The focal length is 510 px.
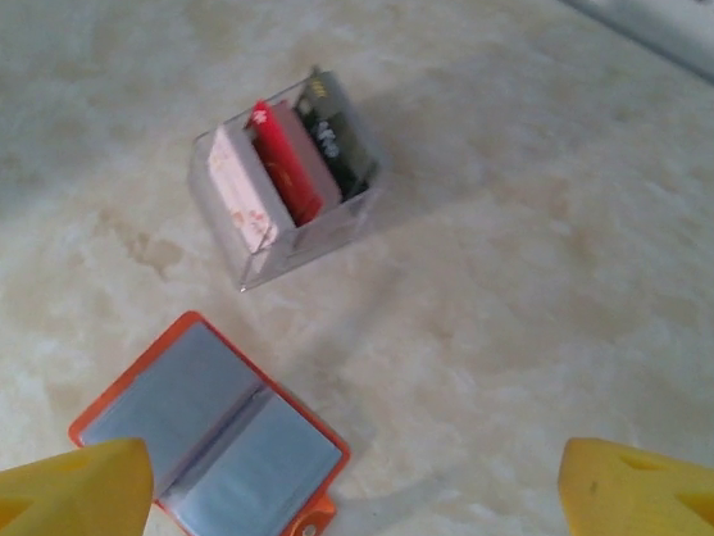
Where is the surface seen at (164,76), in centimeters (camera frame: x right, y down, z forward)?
(-16.6, -16.6, 43.4)

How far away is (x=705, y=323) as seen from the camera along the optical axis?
374mm

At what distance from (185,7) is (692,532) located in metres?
0.526

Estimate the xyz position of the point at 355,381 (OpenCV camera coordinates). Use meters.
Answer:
(-0.001, 0.078, 0.347)

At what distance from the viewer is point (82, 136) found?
16.07 inches

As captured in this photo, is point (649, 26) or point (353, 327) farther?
point (649, 26)

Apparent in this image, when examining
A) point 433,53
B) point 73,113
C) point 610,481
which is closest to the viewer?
point 610,481

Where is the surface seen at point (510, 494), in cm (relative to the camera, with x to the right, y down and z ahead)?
(10.0, 14.7, 32.5)

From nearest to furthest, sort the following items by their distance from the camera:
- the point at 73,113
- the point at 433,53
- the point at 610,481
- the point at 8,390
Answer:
the point at 610,481 → the point at 8,390 → the point at 73,113 → the point at 433,53

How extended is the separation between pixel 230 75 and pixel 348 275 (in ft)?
0.691

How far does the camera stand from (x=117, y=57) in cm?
43.9

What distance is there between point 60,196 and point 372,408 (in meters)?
0.287

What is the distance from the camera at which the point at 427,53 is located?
1.497ft

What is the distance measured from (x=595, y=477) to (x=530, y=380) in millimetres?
287

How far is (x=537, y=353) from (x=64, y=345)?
333 millimetres

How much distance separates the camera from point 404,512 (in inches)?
12.52

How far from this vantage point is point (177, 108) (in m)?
0.422

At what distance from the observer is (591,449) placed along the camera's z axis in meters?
0.084

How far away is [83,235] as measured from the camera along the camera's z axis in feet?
1.235

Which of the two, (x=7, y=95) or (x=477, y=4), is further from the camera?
(x=477, y=4)

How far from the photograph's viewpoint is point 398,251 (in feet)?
1.259

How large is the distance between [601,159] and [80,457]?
442mm

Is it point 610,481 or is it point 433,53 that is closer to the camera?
point 610,481
